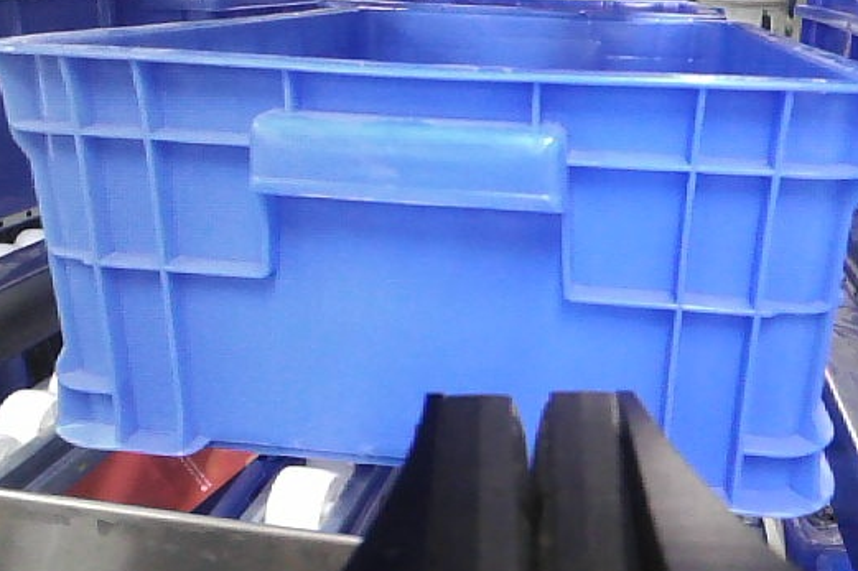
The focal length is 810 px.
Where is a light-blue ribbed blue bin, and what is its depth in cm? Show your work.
Location: (442, 211)
Edge pixels: (38, 191), (842, 274)
Apparent size = sqrt((842 - 38)^2 + (274 - 191)^2) = 808 px
Actual size ≈ 28.6 cm
Depth = focal length * actual size / apparent size = 810 * 28.6 / 808 = 28.7 cm
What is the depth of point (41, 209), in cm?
30.4
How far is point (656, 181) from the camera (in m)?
0.264
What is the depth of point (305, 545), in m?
0.255
